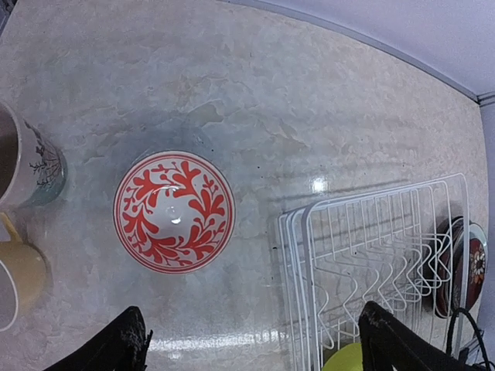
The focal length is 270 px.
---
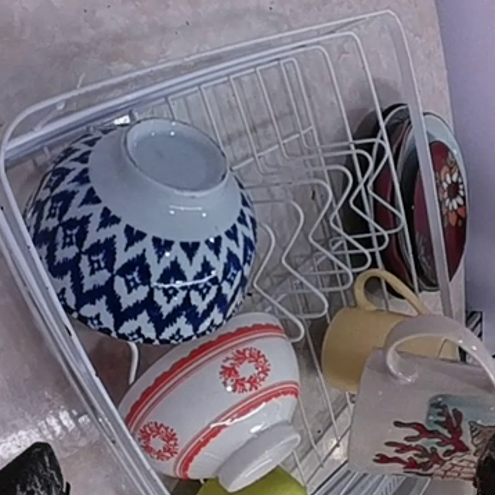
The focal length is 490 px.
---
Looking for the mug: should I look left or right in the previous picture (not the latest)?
left
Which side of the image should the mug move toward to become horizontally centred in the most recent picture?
left
